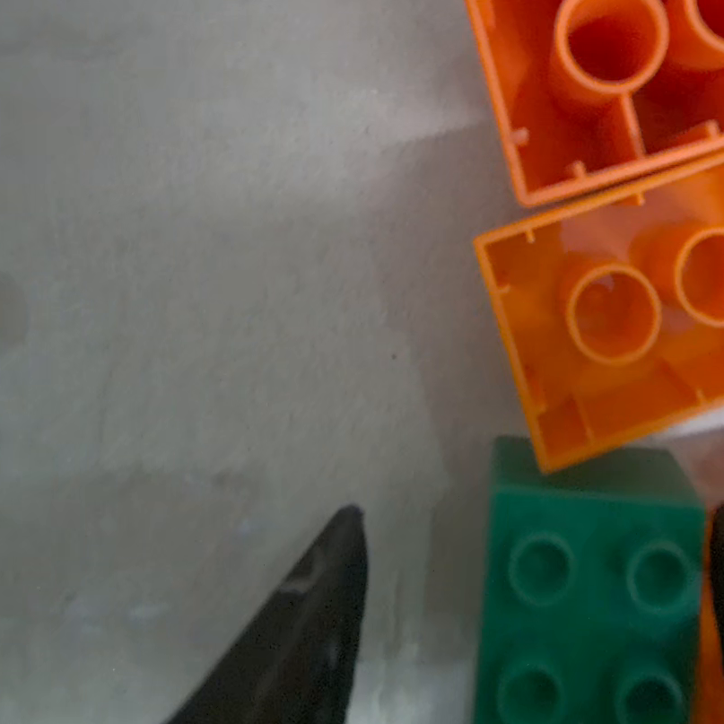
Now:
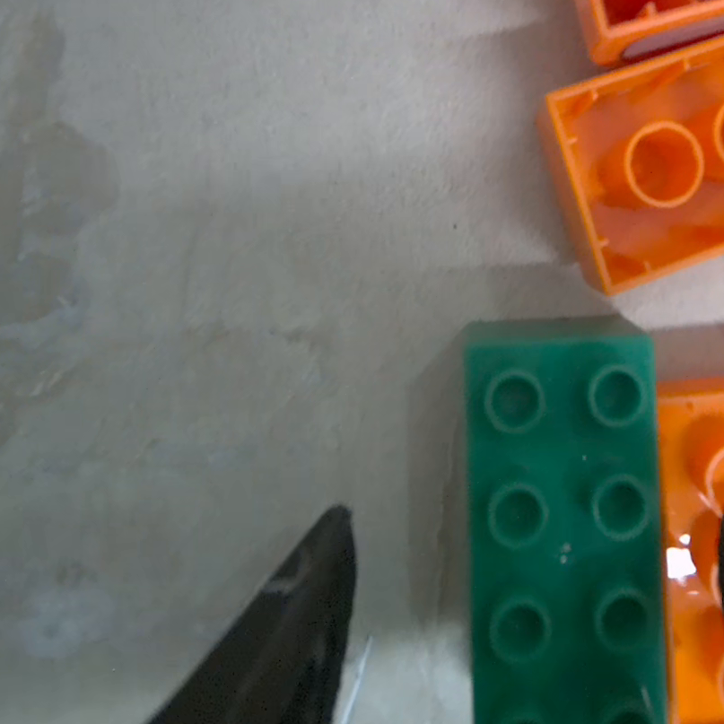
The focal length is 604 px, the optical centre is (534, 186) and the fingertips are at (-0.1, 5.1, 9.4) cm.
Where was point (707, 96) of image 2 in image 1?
[667, 229]
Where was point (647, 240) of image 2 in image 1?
[595, 397]
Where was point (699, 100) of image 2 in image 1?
[657, 235]
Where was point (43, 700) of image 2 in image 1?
out of view
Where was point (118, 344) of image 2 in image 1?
[32, 490]
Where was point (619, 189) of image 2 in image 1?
[561, 343]
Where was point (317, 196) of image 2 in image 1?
[241, 325]
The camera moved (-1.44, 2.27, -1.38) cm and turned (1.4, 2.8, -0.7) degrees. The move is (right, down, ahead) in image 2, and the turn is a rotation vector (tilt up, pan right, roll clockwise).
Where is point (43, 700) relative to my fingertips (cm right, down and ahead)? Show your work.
Same point in image 1: out of view, so can't triangulate
Depth: about 10.6 cm
Right of the camera: about -8.6 cm
Down from the camera: about 8.5 cm
Offset = (right, down, depth) - fingertips = (-8.6, 8.5, 10.6) - (-0.1, 5.1, 9.4) = (-8.5, 3.4, 1.2) cm
Between the fingers? no
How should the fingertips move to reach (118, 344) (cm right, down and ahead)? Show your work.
Same point in image 1: (32, 490)
Lens distortion: small
Corrected for the turn = (32, 490) rotated by (-1.4, -2.8, 0.7) degrees = (-31, 516)
Shift in y = 516 - 344 = 172 px
Pixels from centre = 516 - 186 = 330 px
Depth = (focal length * move down - pixels from centre * move ahead) / shift = (604 * 2.27 - 330 * (-1.38)) / 172 = (1371.08 - (-455.4)) / 172 = 1826.48 / 172 = 10.6 cm
Right of the camera: about -7.3 cm
Down from the camera: about 2.6 cm
Offset = (right, down, depth) - fingertips = (-7.3, 2.6, 10.6) - (-0.1, 5.1, 9.4) = (-7.2, -2.5, 1.2) cm
Between the fingers? no
